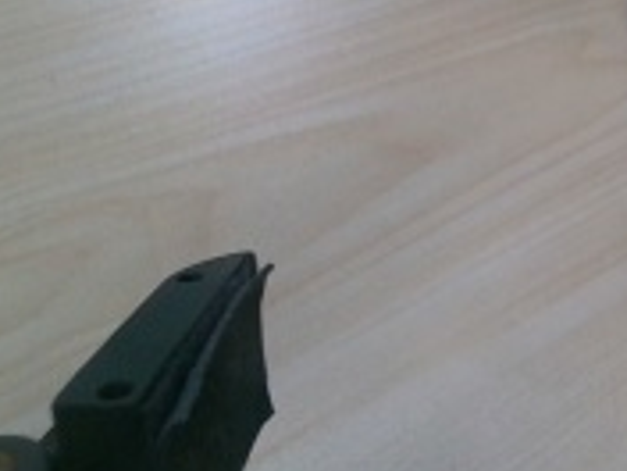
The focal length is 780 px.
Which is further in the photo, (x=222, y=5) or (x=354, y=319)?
(x=222, y=5)

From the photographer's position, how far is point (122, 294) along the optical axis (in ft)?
0.56

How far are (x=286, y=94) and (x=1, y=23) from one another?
79 millimetres

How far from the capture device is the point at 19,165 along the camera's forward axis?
7.55 inches

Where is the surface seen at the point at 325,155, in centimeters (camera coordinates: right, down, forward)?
(0.4, -2.0, 19.6)

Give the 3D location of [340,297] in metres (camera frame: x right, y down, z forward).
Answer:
(0.006, 0.014, 0.170)

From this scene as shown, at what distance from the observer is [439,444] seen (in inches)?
5.90

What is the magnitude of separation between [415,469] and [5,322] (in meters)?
0.09

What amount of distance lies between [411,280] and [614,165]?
0.221 ft

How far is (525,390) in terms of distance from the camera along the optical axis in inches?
6.15

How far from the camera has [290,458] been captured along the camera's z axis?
148mm

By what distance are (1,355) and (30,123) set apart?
64 millimetres

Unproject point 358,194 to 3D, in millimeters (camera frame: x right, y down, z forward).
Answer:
(11, -10, 188)

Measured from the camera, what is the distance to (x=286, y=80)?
0.21m

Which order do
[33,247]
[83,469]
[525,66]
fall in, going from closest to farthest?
[83,469] < [33,247] < [525,66]

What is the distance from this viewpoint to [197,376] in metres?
0.08

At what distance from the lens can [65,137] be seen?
0.649 ft

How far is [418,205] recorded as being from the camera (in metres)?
0.19

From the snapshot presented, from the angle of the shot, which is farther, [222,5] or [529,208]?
[222,5]

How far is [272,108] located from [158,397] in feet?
0.47

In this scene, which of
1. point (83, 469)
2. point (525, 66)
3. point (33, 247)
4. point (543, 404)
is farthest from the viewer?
point (525, 66)

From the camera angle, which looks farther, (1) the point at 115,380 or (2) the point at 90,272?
(2) the point at 90,272

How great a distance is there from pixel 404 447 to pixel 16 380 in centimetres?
7.6
